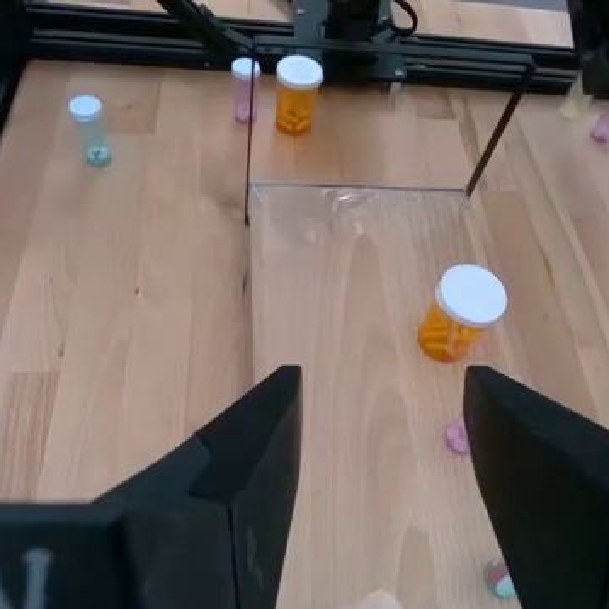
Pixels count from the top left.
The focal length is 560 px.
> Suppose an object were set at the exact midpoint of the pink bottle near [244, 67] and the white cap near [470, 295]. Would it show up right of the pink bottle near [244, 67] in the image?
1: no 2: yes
2: yes
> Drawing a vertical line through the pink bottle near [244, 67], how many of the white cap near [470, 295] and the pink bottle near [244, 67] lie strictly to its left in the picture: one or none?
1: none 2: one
1: none
